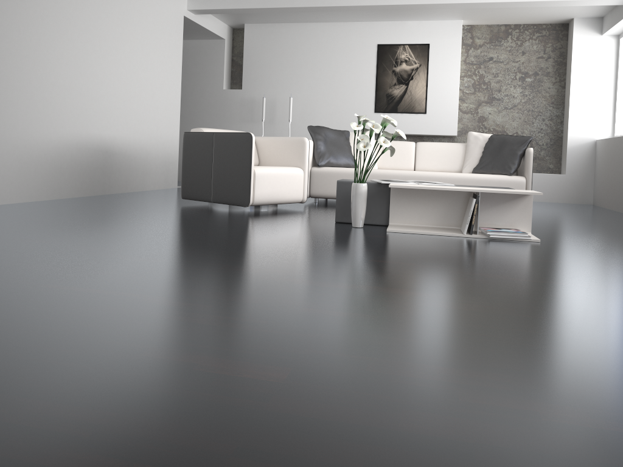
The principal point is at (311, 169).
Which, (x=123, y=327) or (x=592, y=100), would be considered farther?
(x=592, y=100)

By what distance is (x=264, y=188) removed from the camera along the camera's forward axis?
448 centimetres

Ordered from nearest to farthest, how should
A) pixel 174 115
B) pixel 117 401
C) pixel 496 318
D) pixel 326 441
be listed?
pixel 326 441, pixel 117 401, pixel 496 318, pixel 174 115

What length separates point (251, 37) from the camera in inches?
326

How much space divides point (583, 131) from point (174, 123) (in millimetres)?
5425

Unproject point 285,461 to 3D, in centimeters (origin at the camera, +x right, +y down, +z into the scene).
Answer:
(-4, 46, 84)

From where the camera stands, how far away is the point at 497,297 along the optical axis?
195 centimetres

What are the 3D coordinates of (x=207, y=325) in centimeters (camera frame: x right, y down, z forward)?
(-29, 43, 149)

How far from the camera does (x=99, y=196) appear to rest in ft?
17.6

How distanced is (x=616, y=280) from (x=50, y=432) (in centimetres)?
228

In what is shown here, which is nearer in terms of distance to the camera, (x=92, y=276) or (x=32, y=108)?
(x=92, y=276)

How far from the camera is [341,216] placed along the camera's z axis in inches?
156

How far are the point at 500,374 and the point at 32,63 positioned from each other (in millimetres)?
4480

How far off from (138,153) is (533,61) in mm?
5501

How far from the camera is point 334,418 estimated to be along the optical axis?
986 millimetres

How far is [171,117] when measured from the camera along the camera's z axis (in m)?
6.82

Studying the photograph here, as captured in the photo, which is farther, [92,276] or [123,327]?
[92,276]

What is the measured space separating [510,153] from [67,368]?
4909 mm

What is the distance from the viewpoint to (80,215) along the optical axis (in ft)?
12.3

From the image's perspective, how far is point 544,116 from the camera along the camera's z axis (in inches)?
298

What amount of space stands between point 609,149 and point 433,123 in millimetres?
2241

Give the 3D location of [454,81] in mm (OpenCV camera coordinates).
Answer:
(2020, -1248, 7586)

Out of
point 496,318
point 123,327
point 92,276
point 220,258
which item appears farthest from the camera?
point 220,258
